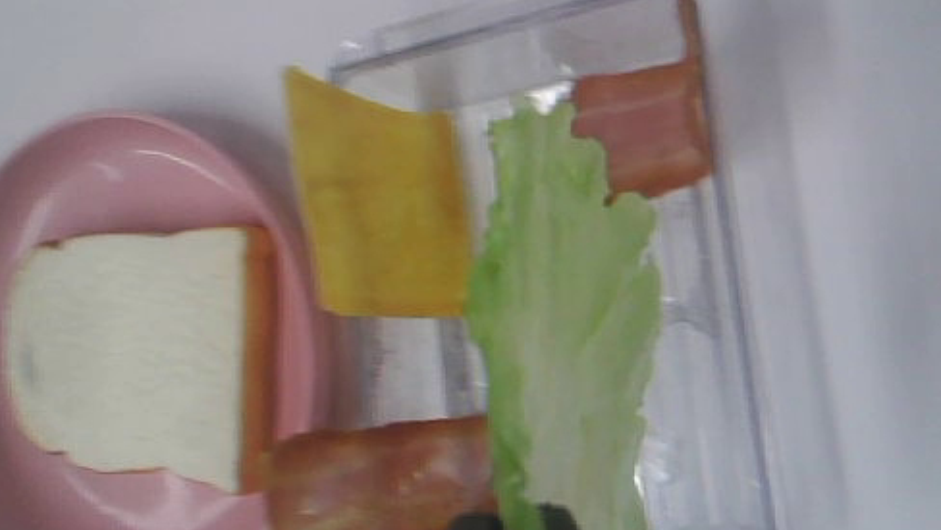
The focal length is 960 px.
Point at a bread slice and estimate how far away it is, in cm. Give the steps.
Pixel: (135, 332)
Opposite edges: (139, 236), (139, 469)
Span in the image = 469 - 236 = 233 px
True span ~ 9.6 cm
Distance from the camera = focal length * true span / span in the image = 960 * 9.6 / 233 = 39.6 cm
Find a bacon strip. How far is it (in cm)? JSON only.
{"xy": [353, 496], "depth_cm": 30.8}
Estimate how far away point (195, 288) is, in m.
0.385
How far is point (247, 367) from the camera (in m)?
0.378
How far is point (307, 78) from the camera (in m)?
0.319
